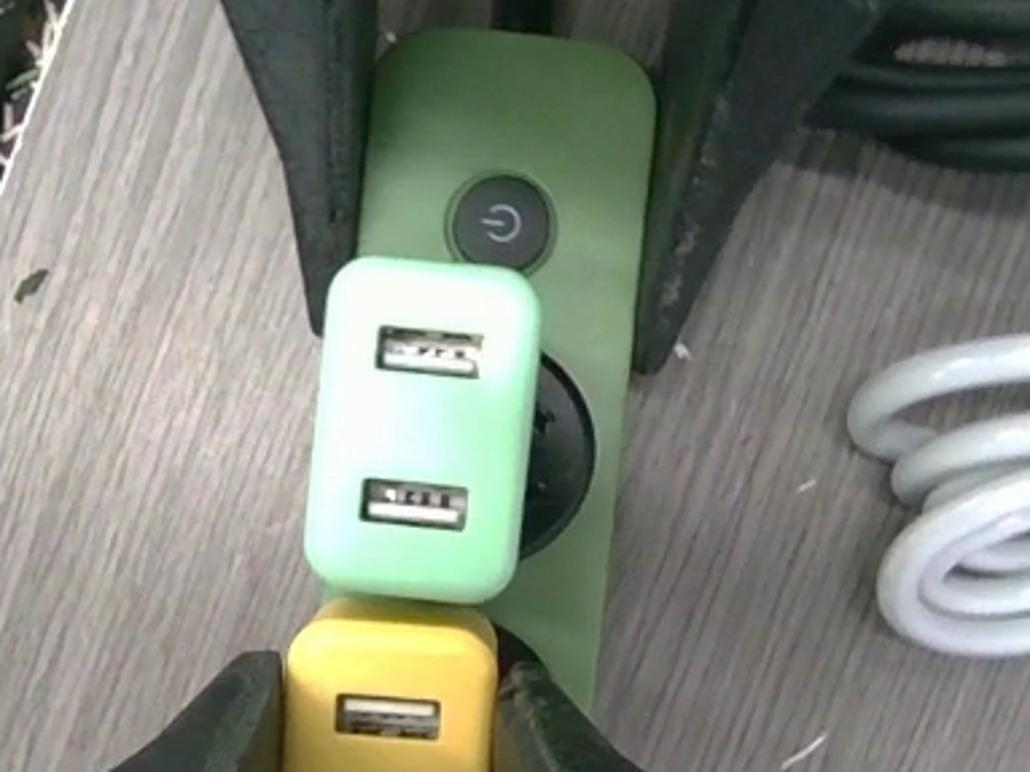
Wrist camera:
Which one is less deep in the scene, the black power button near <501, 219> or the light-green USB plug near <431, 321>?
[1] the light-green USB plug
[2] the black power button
1
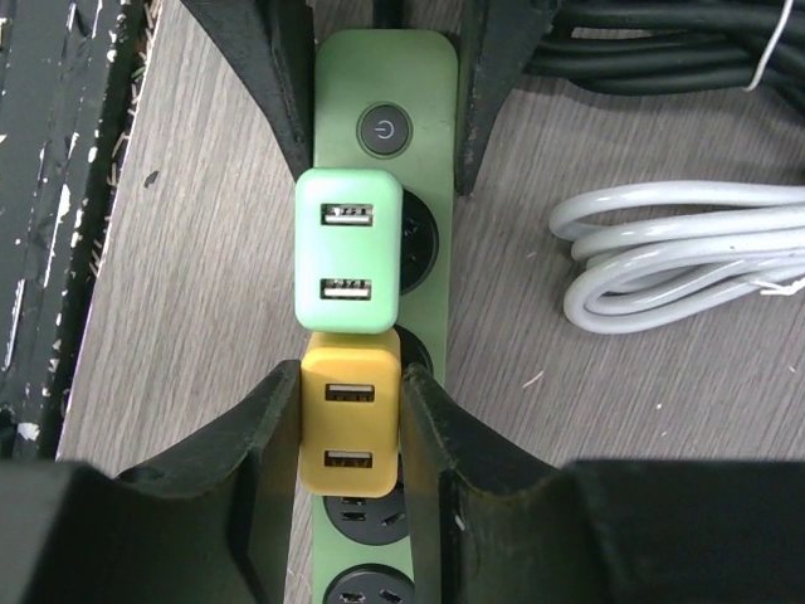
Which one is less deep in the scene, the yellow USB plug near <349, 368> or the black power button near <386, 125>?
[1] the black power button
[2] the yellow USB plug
2
